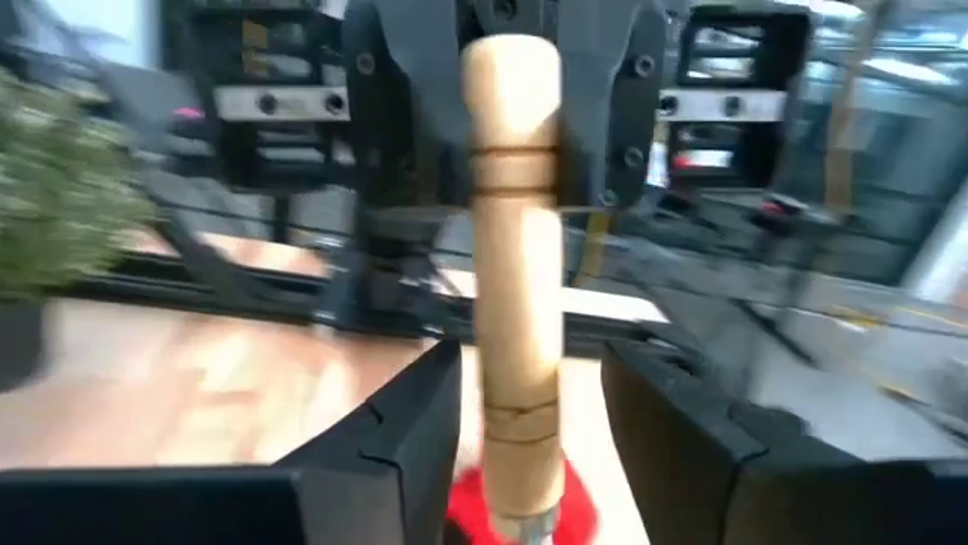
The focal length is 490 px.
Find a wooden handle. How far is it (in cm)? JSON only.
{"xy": [511, 62], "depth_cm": 8.9}
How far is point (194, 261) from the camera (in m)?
0.456
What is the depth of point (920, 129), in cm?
400.0
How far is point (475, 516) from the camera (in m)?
0.276
